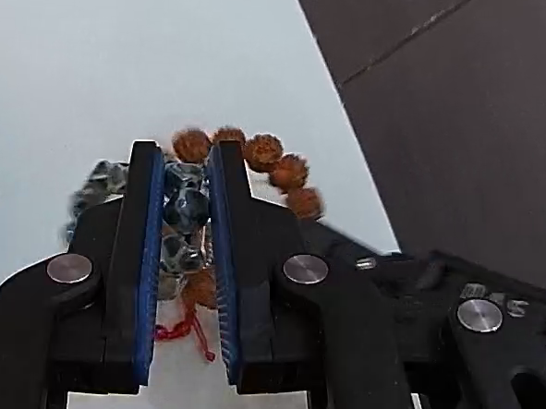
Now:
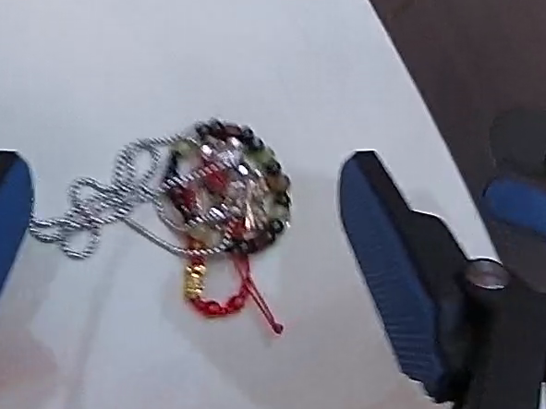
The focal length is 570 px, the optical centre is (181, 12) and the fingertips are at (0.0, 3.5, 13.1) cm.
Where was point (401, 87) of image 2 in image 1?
[348, 150]
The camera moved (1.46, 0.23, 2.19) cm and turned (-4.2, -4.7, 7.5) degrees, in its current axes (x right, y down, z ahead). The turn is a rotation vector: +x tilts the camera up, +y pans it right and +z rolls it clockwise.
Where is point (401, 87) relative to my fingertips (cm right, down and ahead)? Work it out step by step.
Same point in image 1: (348, 150)
Lens distortion: too large to triangulate
Estimated depth ~ 34.5 cm
Right of the camera ~ 14.1 cm
Down from the camera ~ 4.8 cm
Offset = (right, down, depth) - fingertips = (14.1, 4.8, 34.5) - (0.0, 3.5, 13.1) = (14.1, 1.3, 21.4) cm
Between the fingers? no
